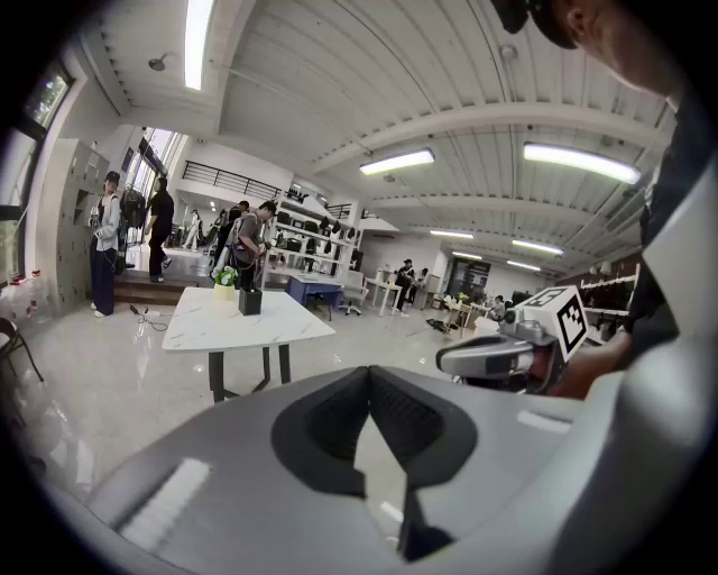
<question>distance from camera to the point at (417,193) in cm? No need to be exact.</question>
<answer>about 335 cm</answer>
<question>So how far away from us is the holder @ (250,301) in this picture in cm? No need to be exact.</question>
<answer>about 71 cm</answer>
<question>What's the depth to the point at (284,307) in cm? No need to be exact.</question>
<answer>about 98 cm</answer>
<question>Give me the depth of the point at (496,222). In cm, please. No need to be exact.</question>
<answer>about 331 cm</answer>
